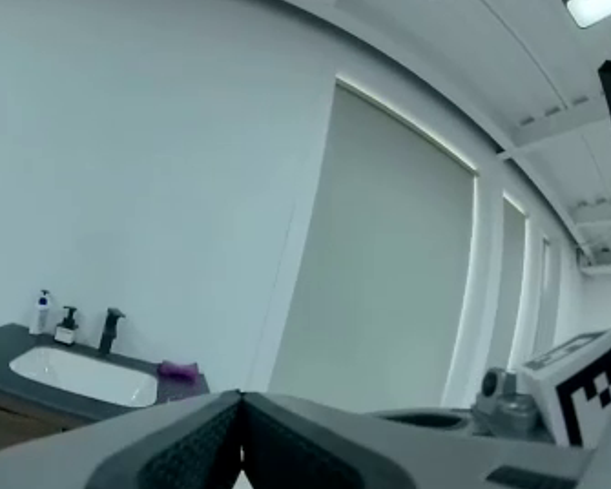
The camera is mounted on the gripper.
Input: Find the depth of the point at (207, 338).
Output: 41.4 inches
Input: Of the point at (108, 126) and the point at (358, 22), which one is farther from the camera?
Output: the point at (358, 22)
Input: Farther one, the point at (254, 332) or the point at (362, 303)?
Output: the point at (362, 303)
Input: Looking at this photo, is the point at (79, 274) or the point at (460, 143) farther from where the picture was taken?
Output: the point at (460, 143)
Input: what's the real distance the point at (362, 303) to the point at (207, 338)
Output: 36.6 inches
